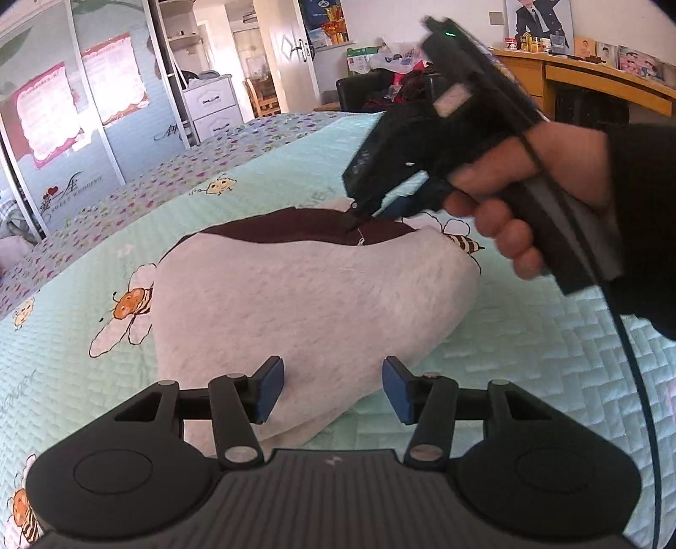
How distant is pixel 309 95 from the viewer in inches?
89.63

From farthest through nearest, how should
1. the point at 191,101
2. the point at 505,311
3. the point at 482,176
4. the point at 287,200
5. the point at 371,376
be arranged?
the point at 191,101
the point at 287,200
the point at 505,311
the point at 371,376
the point at 482,176

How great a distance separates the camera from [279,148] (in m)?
0.777

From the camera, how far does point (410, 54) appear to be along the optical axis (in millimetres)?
1532

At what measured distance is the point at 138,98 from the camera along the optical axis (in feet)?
5.029

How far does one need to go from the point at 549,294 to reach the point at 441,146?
177 millimetres

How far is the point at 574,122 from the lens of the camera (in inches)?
34.74

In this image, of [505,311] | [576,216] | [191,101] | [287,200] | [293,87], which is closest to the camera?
[576,216]

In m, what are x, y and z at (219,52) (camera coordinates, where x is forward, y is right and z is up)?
(3.171, -1.530, 3.144)

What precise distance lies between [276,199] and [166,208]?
306 millimetres

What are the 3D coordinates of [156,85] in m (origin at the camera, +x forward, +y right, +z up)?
(1.567, -1.208, 1.374)

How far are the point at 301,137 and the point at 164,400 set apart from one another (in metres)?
0.897

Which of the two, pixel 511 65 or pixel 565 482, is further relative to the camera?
pixel 511 65

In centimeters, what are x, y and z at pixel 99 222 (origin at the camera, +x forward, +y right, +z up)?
(74.8, -71.0, 19.4)

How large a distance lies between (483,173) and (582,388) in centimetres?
16.4

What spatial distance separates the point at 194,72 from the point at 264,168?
7.040ft

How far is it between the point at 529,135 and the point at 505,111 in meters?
0.017

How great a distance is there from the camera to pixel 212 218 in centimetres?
50.7

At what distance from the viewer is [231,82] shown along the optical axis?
1.857m

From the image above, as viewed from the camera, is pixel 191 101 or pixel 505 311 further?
pixel 191 101

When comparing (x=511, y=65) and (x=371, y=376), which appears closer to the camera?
(x=371, y=376)

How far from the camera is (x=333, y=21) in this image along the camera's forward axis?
185.4 cm

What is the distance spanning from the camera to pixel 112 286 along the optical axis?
0.413 metres
